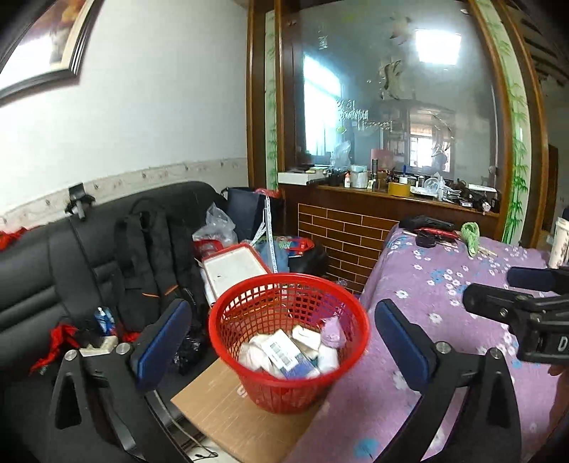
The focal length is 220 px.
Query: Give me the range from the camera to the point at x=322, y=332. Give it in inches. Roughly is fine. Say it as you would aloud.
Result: Eleven inches.
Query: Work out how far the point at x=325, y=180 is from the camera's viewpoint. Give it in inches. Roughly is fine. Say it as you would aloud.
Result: Forty-four inches.
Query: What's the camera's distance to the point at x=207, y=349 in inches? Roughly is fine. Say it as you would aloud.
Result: Twenty-four inches.
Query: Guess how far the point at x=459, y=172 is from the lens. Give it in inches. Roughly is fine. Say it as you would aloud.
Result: Thirty-one inches.
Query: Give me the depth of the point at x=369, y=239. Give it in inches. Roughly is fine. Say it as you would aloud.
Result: Thirty-nine inches.
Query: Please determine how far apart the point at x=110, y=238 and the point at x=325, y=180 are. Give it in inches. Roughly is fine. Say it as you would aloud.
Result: Forty-two inches.
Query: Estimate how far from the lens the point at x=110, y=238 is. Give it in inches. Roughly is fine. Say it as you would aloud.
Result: Twenty-eight inches.
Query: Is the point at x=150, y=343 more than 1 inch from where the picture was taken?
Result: Yes.
